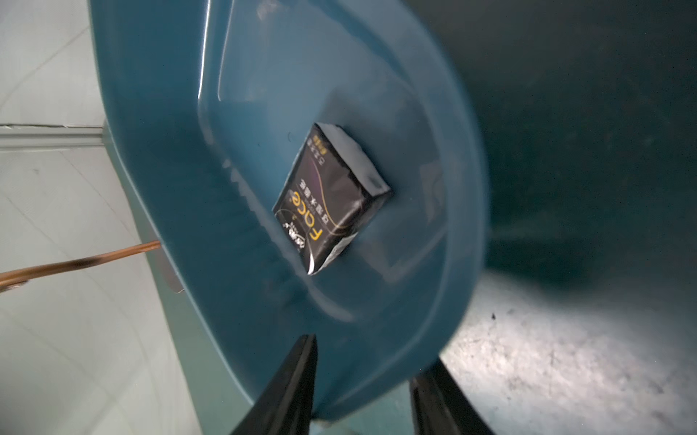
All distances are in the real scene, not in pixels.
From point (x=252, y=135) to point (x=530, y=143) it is 0.161 meters.
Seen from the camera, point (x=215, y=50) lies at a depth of 0.172 meters.
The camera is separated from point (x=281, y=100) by 0.148 meters.
